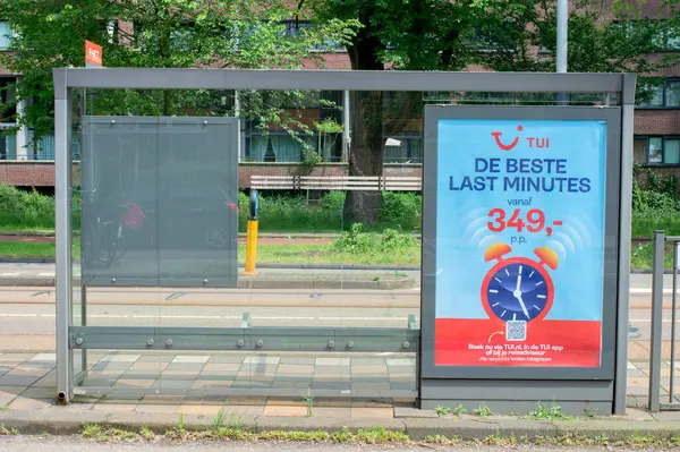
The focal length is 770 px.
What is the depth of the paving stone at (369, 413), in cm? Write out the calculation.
Edge pixels: (350, 413), (393, 413)
Physical size ~ 32.9 cm
Size in pixels = 393 - 350 = 43 px
Distance = focal length * physical size / size in pixels = 770 * 32.9 / 43 = 589.1 cm
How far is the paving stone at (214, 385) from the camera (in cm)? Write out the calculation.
Edge pixels: (193, 385), (231, 384)
Physical size ~ 31.3 cm
Size in pixels = sqrt((231 - 193)**2 + (385 - 384)**2) = 38 px
Distance = focal length * physical size / size in pixels = 770 * 31.3 / 38 = 634.2 cm
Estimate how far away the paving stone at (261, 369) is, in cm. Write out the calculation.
Edge pixels: (239, 369), (276, 369)
Physical size ~ 30.0 cm
Size in pixels = 276 - 239 = 37 px
Distance = focal length * physical size / size in pixels = 770 * 30.0 / 37 = 624.3 cm
